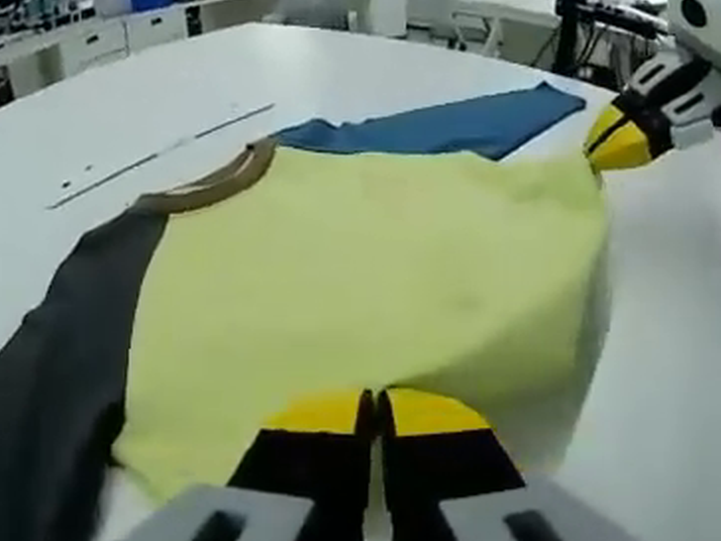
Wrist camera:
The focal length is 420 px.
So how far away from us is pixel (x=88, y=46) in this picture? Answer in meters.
1.544 meters from the camera.
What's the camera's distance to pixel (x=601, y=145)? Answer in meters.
The camera is 0.233 meters from pixel (x=601, y=145).
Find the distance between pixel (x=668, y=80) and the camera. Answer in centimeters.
That's 20.8 centimeters.
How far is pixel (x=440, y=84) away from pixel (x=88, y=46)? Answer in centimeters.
Best guess: 198.6 centimeters.
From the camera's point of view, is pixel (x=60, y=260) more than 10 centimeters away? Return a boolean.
True
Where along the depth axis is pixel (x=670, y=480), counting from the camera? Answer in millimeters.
Roughly 137 millimeters from the viewpoint.
